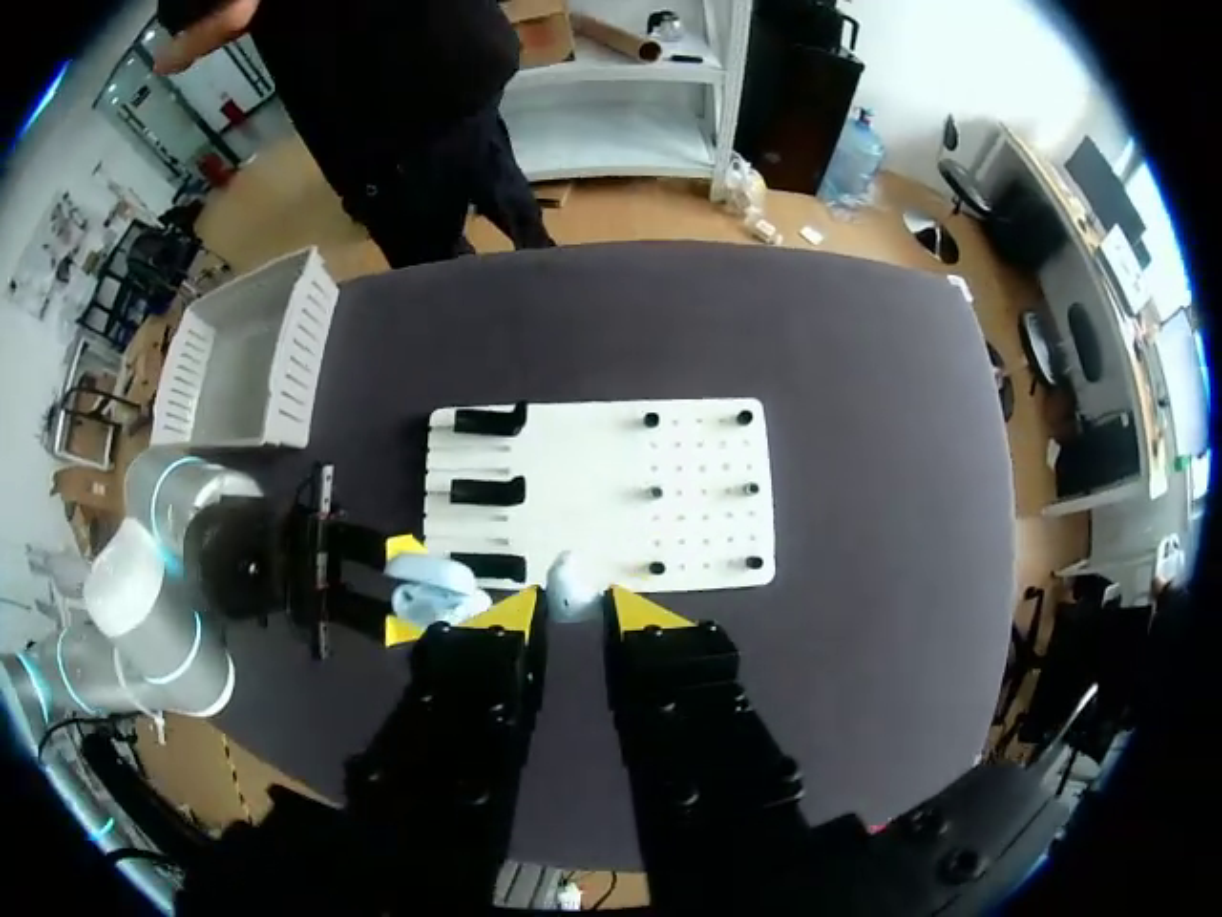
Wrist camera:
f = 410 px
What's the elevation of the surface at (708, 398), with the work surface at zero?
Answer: Approx. 0.0 cm.
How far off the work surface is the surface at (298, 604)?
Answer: Approx. 13.6 cm.
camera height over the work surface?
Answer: Approx. 33.2 cm.
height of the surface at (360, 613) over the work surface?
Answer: Approx. 12.8 cm.
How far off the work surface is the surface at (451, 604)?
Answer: Approx. 14.5 cm.
